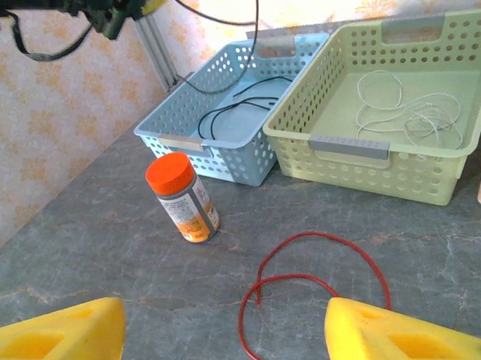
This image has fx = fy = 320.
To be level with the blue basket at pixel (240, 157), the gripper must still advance 31 cm.
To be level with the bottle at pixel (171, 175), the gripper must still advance 24 cm.
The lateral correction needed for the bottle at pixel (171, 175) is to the left.
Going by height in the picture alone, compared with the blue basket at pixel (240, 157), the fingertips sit lower.
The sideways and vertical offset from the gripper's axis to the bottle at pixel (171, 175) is 6 cm to the left and 6 cm down.
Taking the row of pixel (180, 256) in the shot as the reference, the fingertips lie below it.
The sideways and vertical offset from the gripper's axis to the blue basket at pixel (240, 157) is 2 cm to the right and 6 cm down.
